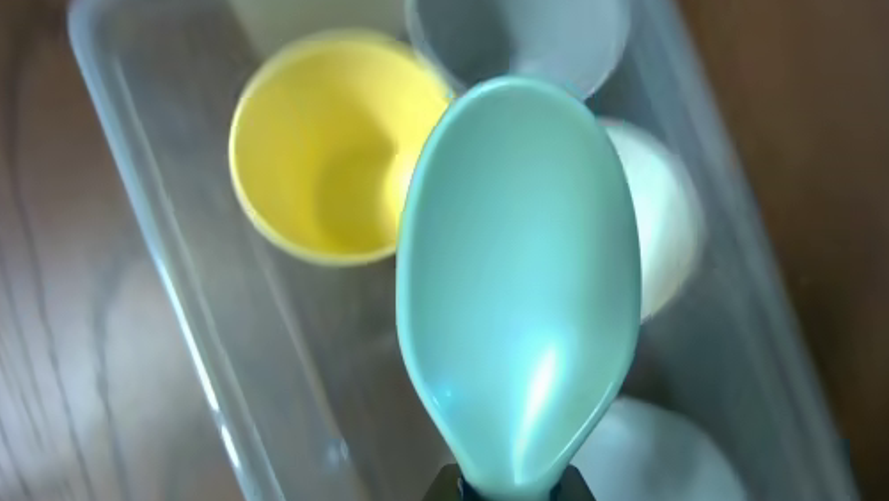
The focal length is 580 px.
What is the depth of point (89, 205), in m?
0.258
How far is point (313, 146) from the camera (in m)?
0.223
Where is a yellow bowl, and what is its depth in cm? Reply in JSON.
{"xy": [341, 105], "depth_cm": 21.4}
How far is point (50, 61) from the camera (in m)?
0.257
